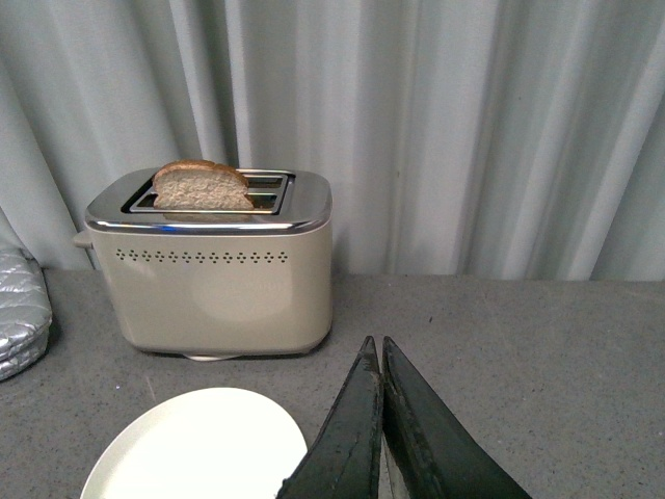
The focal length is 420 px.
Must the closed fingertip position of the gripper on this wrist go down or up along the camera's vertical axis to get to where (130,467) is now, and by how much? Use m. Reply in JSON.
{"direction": "down", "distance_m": 0.167}

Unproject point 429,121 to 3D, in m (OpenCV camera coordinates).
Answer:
(0.131, -0.181, 0.559)

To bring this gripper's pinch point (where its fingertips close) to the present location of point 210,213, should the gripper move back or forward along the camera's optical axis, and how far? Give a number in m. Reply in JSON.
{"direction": "forward", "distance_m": 0.307}

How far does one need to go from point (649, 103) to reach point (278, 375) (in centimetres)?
56.7

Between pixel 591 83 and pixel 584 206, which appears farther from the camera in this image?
pixel 584 206

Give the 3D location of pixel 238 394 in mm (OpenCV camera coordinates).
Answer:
(-97, 143, 421)

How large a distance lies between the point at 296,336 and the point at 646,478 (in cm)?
35.1

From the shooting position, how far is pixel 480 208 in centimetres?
64.0

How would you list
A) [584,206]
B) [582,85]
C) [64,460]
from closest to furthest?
[64,460] → [582,85] → [584,206]

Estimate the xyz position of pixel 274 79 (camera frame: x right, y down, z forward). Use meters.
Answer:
(-0.078, -0.235, 0.552)

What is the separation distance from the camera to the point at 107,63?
0.489 m

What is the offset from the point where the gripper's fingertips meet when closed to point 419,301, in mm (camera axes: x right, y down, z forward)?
(115, 45, 489)

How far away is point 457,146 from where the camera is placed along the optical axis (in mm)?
547

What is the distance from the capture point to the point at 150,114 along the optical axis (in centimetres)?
53.1

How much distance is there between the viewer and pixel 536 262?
0.674 m

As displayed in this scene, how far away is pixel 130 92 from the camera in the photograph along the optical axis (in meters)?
0.509

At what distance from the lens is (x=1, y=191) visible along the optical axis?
57.0cm

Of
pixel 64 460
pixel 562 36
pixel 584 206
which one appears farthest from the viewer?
pixel 584 206

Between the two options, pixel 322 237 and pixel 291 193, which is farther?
pixel 291 193

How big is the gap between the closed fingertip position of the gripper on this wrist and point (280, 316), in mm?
355

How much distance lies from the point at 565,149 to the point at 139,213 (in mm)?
550

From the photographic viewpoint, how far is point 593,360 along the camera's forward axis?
19.34 inches

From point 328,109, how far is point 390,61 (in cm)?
10.0

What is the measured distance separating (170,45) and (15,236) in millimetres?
381

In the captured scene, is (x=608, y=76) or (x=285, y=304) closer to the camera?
(x=285, y=304)

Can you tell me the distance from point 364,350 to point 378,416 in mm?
20

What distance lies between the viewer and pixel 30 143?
1.809 feet
